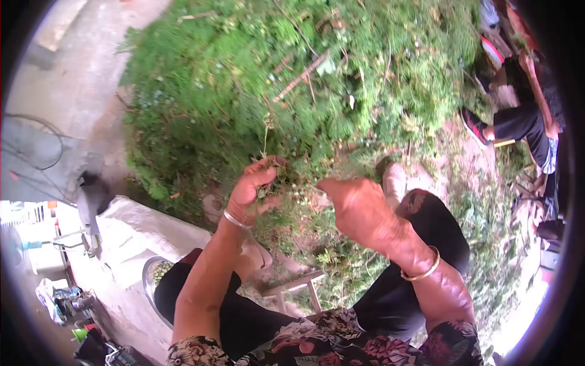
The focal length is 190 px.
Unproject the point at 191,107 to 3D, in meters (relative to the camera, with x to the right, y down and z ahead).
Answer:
(-0.297, -0.218, 0.520)

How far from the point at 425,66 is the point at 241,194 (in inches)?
25.98

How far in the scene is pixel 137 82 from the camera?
53.2 centimetres

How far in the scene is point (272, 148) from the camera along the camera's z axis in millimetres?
640

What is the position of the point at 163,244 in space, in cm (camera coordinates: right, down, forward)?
(-45.6, 25.9, 56.6)

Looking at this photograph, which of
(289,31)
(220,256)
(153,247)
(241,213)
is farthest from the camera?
(153,247)

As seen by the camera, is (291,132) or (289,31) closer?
(289,31)

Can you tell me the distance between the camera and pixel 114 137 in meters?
0.793

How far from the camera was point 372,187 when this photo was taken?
21.3 cm

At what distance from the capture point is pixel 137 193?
0.802 metres

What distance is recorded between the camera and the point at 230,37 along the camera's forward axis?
41.9 cm

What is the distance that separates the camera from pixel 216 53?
17.44 inches

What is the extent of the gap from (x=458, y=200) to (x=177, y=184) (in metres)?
1.197

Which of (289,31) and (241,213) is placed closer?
(241,213)

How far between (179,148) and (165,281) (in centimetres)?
52.1

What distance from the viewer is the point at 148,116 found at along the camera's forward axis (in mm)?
581

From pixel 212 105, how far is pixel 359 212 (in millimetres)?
509

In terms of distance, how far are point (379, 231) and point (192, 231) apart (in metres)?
0.686

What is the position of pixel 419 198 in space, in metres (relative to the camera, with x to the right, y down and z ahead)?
(0.334, 0.056, 0.372)

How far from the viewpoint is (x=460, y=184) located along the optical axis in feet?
1.732

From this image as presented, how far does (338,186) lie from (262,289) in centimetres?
66.9

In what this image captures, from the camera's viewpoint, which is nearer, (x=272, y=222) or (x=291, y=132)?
(x=291, y=132)

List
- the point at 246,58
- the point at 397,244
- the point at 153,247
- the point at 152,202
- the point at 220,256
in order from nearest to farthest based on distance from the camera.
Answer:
1. the point at 397,244
2. the point at 220,256
3. the point at 246,58
4. the point at 153,247
5. the point at 152,202
